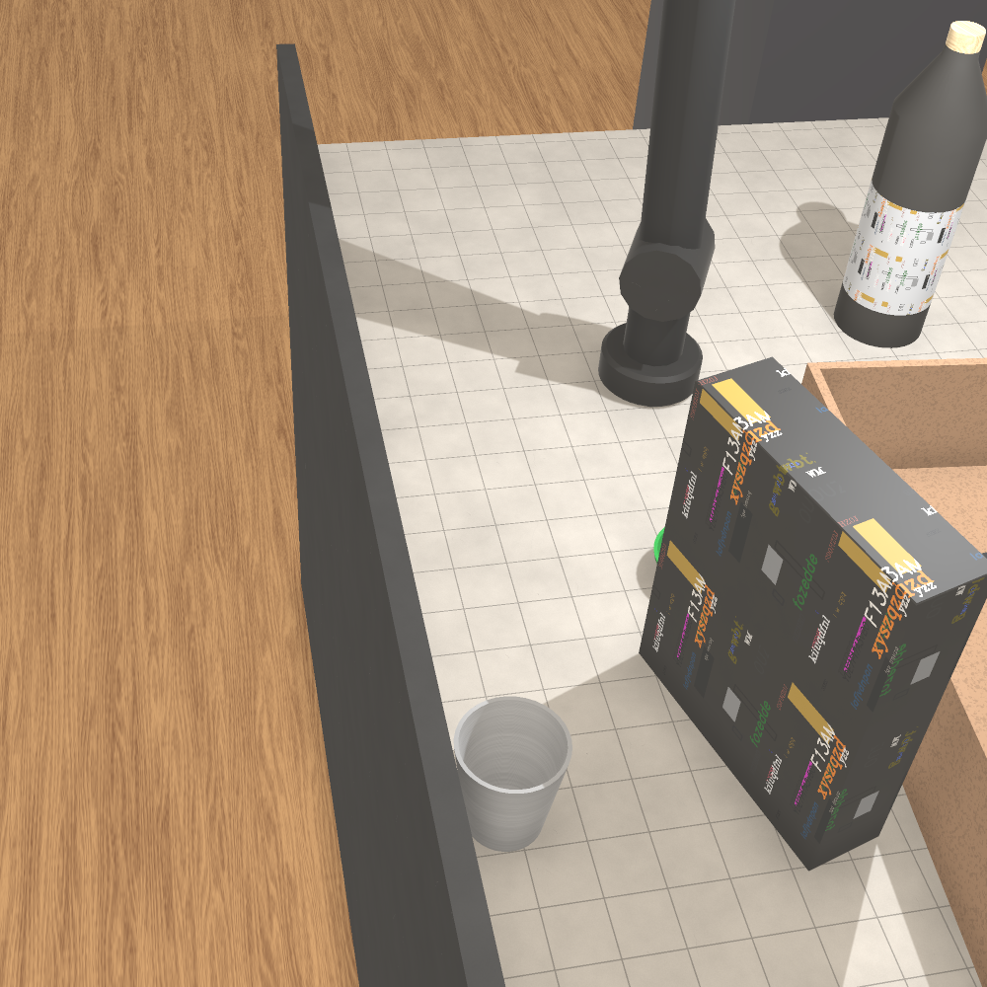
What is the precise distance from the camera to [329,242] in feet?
4.088

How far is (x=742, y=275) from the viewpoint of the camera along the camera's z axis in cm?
145.7

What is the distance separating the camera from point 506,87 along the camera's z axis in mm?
3294

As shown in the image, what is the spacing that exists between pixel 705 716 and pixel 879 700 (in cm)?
20.8

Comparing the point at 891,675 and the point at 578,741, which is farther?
the point at 578,741

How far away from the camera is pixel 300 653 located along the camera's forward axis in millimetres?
2010

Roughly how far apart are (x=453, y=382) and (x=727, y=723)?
0.460 m

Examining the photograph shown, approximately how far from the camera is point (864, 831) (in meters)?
0.945

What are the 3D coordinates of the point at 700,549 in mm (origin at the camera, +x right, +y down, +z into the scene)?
(140, 38, 945)

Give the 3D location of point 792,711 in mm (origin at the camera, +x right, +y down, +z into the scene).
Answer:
(193, 141, 902)

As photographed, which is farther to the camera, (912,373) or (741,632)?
(912,373)

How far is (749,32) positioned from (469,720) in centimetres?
185.5

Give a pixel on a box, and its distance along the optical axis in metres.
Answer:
(804, 607), 0.854 metres

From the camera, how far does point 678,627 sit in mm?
1004

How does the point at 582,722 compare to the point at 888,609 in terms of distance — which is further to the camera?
the point at 582,722

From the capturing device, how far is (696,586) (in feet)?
3.164

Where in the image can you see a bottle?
(916,195)

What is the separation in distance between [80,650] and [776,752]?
51.61 inches

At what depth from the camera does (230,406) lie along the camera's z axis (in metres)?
2.396
